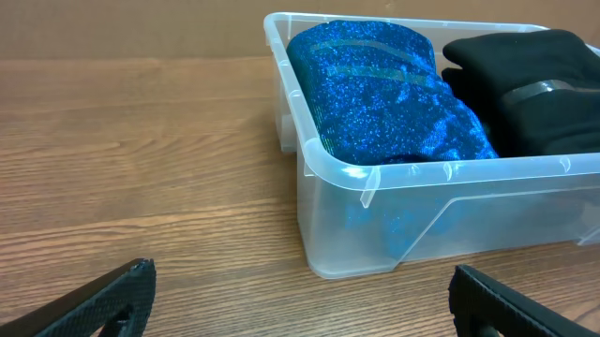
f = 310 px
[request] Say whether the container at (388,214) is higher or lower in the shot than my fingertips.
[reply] Higher
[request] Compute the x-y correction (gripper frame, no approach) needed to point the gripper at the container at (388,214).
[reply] 2.2 inches to the right, 1.6 inches down
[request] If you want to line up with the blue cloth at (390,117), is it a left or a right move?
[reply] Right
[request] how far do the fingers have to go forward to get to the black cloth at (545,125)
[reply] 6.7 inches
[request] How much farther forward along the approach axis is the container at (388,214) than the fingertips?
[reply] 3.7 inches
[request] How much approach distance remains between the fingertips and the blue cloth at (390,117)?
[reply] 6.1 inches
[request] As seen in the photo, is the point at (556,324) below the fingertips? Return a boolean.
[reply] True
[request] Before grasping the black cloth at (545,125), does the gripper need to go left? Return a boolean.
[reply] False
